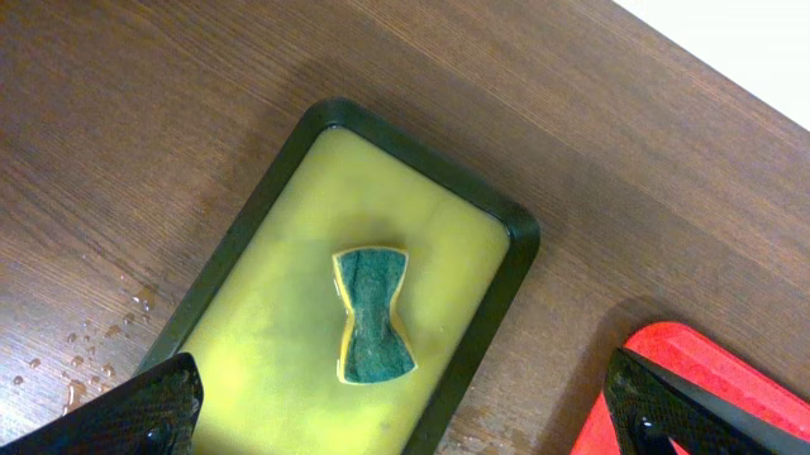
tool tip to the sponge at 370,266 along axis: 6.8 in
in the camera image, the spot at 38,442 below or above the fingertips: Below
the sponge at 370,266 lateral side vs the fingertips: Left
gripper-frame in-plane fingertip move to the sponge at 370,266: Left: 1.0 in and down: 3.0 in
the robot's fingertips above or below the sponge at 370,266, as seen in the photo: Below
